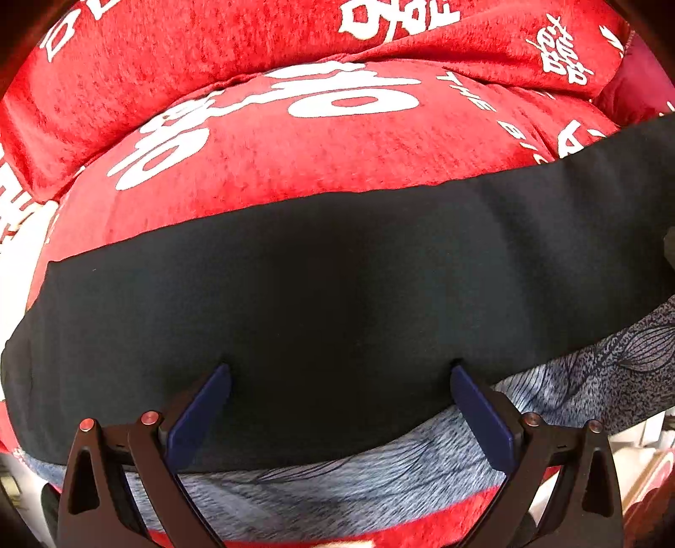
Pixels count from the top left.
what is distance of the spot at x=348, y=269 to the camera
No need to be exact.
The camera's distance to the spot at x=348, y=269 comes out to 118 millimeters.
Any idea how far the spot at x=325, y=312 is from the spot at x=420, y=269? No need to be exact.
From the spot at x=325, y=312 to the spot at x=420, y=269 it is 49 millimeters.
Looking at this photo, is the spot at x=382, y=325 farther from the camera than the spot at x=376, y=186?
No
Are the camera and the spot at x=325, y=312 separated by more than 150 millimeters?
No
